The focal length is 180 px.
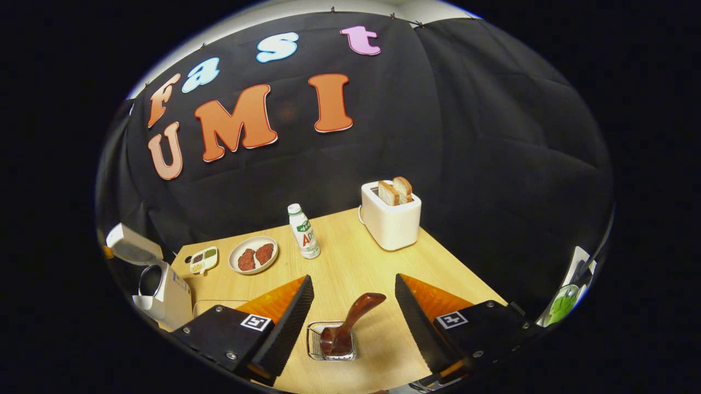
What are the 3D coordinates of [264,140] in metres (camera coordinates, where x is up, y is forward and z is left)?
(0.278, 0.607, 0.351)

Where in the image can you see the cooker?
[164, 293]

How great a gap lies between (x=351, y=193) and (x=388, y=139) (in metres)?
0.338

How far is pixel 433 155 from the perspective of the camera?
0.847 metres

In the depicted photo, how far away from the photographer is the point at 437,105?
2.380 feet

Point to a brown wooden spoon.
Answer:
(353, 317)

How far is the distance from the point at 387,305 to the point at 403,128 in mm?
797

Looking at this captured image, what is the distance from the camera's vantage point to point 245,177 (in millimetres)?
653

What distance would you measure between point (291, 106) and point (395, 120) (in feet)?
1.527

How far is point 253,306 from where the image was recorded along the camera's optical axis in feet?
0.262

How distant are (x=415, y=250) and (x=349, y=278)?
0.214 meters

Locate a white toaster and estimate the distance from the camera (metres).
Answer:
[390,216], 0.428 metres

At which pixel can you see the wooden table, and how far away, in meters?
[350,257], 0.496 meters

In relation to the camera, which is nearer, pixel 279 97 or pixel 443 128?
pixel 279 97

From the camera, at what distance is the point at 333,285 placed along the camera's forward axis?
401 millimetres

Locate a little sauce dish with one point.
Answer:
[204,258]

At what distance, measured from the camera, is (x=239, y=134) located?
1.834 feet

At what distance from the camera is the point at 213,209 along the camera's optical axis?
0.662m

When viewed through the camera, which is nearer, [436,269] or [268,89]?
[436,269]

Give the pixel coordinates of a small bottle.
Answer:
(304, 230)

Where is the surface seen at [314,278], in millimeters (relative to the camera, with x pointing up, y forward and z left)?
(-239, 432, 102)

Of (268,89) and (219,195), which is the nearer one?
(268,89)

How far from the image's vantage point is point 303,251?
0.495 m
